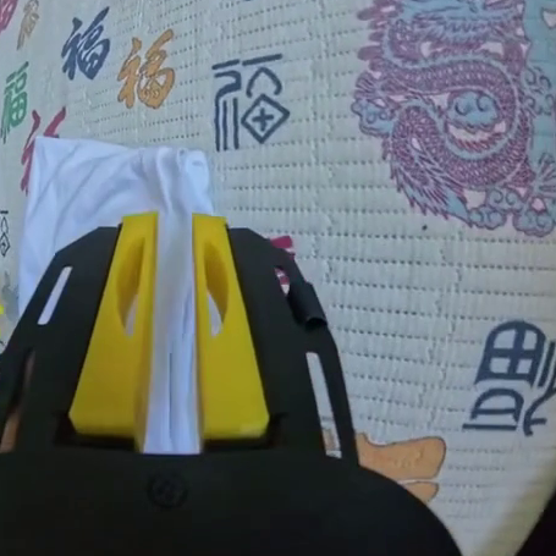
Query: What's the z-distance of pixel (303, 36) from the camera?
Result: 15.8 cm.
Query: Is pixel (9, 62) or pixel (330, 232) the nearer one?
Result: Pixel (330, 232).
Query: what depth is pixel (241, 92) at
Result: 17.8 cm.
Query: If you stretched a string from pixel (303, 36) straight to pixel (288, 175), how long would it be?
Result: 7.7 cm.
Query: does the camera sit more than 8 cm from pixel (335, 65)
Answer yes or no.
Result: Yes.
